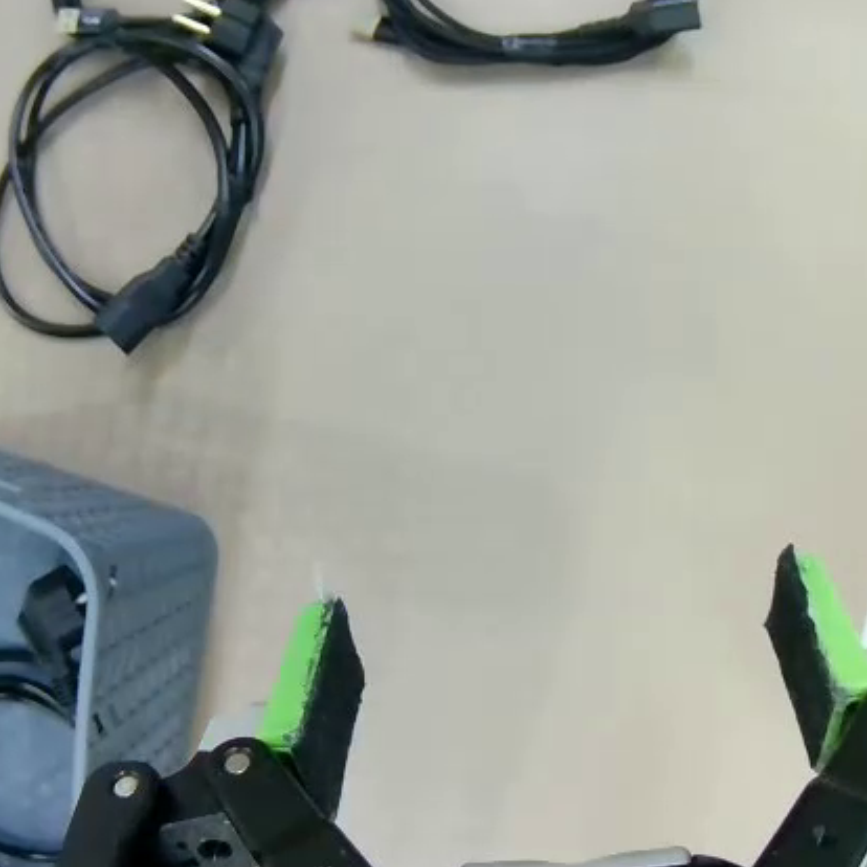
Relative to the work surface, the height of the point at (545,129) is 0 mm.
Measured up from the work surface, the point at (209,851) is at 242 mm.
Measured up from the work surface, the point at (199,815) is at 245 mm.
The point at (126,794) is 246 mm above the work surface.
